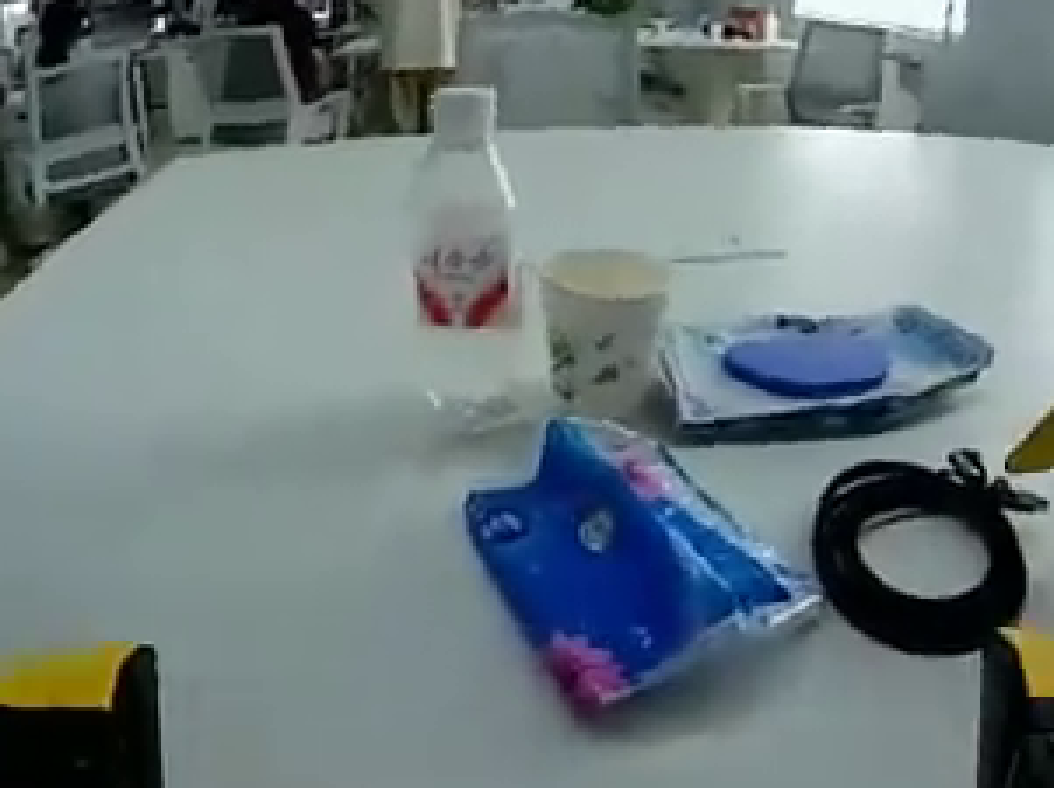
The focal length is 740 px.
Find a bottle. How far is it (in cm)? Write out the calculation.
Pixel: (463, 250)
Opposite edges: (410, 263), (512, 255)
Apparent size = √((512 − 410)² + (263 − 255)²) = 102 px
Physical size ≈ 4.9 cm
Distance = focal length × physical size / apparent size = 740 × 4.9 / 102 = 35.5 cm
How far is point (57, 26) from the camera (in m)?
2.325
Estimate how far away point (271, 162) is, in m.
1.001
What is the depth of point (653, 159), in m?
0.966
